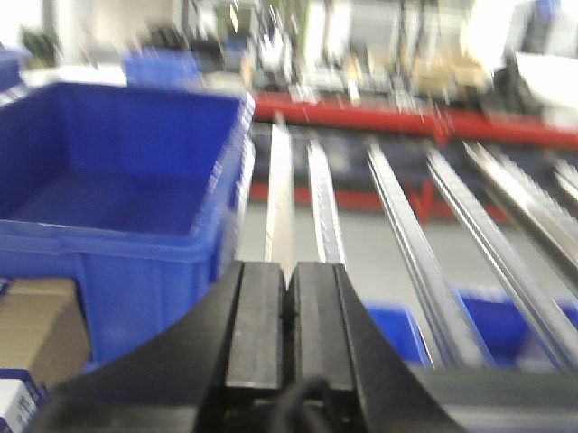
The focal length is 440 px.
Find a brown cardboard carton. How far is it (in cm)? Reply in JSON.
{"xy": [36, 335], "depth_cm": 36.2}
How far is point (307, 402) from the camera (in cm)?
7.2
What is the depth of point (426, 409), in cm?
6.8
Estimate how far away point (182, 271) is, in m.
0.38
